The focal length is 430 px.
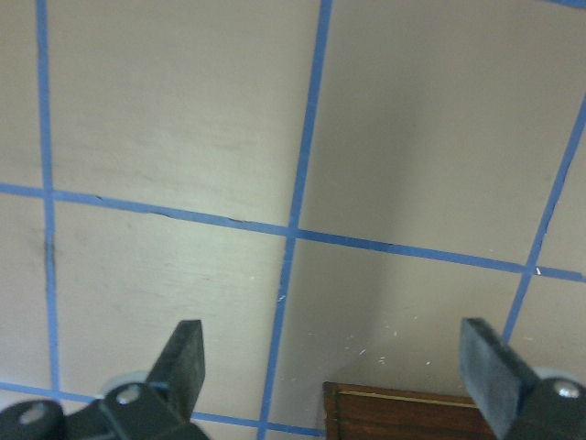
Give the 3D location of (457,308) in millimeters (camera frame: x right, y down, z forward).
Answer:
(163, 92, 444)

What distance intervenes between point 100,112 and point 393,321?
35.2 centimetres

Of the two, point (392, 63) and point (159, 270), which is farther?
point (159, 270)

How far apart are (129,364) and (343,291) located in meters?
0.251

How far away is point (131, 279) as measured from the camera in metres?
0.442

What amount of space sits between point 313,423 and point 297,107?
35.1cm

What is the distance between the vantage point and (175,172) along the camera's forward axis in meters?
0.407

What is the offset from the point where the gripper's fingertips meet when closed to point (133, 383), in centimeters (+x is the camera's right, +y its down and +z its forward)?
(-5.2, 0.1, -5.6)

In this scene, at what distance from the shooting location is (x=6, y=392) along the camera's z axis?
19.28 inches

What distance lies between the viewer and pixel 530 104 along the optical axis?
1.250ft

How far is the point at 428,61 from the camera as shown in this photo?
37.2cm

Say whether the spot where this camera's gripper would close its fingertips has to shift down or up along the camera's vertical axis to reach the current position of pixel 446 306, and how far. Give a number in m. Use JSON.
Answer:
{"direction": "down", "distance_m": 0.052}

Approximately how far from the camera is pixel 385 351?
461 mm

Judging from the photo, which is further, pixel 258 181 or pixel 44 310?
pixel 44 310

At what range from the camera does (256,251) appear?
430 mm

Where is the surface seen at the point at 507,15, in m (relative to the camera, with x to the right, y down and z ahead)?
(0.174, -0.171, 0.359)

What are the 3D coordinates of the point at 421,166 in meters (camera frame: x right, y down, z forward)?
(0.113, -0.049, 0.400)

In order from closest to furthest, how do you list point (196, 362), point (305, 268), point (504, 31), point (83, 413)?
point (83, 413)
point (196, 362)
point (504, 31)
point (305, 268)

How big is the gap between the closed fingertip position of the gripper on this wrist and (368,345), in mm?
321

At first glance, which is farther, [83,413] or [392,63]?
[392,63]

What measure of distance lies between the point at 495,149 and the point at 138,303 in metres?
0.386

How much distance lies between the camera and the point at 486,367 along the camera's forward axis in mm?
121

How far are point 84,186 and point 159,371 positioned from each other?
0.354m

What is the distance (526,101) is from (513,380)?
34.3 centimetres

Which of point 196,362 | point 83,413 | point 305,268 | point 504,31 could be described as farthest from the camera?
point 305,268

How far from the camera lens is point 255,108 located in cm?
38.7

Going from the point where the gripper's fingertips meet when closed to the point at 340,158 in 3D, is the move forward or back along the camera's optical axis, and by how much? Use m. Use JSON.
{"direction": "forward", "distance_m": 0.240}
